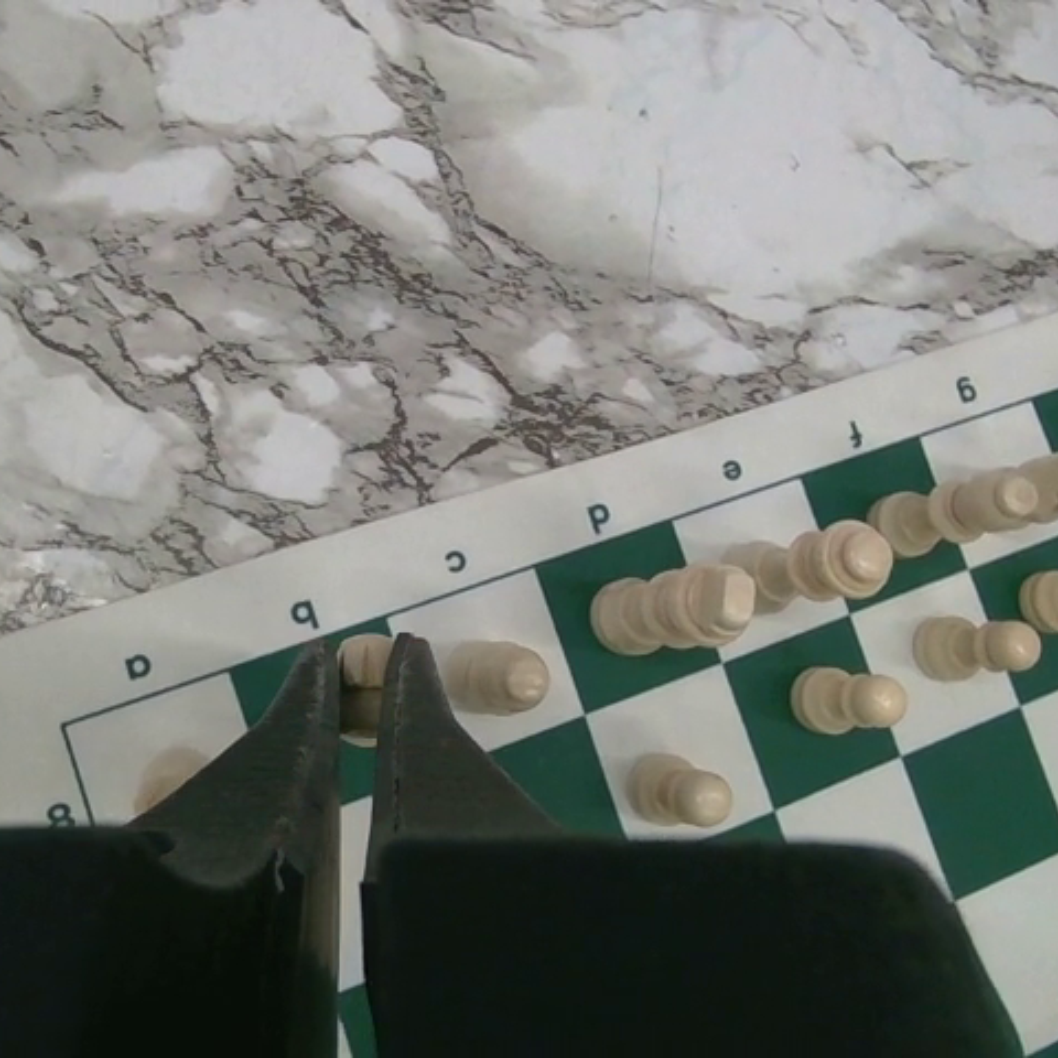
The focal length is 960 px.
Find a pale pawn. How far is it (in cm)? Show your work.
Position in the image: (962, 649)
Edge pixels: (913, 648), (1039, 648)
Apparent span = 1039 - 913 = 126 px
True span ~ 2.8 cm
Depth = focal length * true span / apparent span = 960 * 2.8 / 126 = 21.3 cm
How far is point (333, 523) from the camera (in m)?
0.22
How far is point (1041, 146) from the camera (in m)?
0.27
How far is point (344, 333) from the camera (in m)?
0.23
